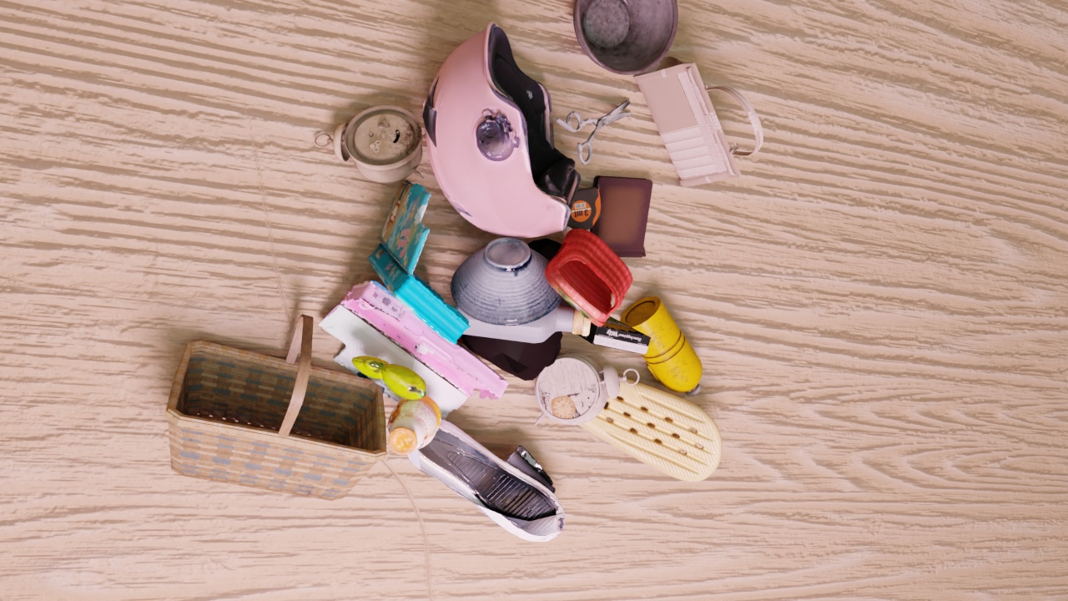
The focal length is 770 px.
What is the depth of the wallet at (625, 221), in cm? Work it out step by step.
Edge pixels: (621, 177), (621, 257)
Actual span ≈ 11.6 cm
Span in pixels = 257 - 177 = 80 px
Distance from the camera = focal length × actual span / span in pixels = 770 × 11.6 / 80 = 111.7 cm
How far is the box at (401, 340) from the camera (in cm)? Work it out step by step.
Edge pixels: (352, 287), (499, 398)
Actual span ≈ 24.1 cm
Span in pixels = √((499 - 352)² + (398 - 287)²) = 184 px
Distance from the camera = focal length × actual span / span in pixels = 770 × 24.1 / 184 = 100.9 cm
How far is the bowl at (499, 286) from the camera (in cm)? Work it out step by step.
Edge pixels: (453, 298), (562, 298)
Actual span ≈ 12.9 cm
Span in pixels = 562 - 453 = 109 px
Distance from the camera = focal length × actual span / span in pixels = 770 × 12.9 / 109 = 91.1 cm
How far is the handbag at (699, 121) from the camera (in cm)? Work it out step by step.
Edge pixels: (680, 64), (731, 177)
Actual span ≈ 16.5 cm
Span in pixels = √((731 - 680)² + (177 - 64)²) = 124 px
Distance from the camera = focal length × actual span / span in pixels = 770 × 16.5 / 124 = 102.5 cm
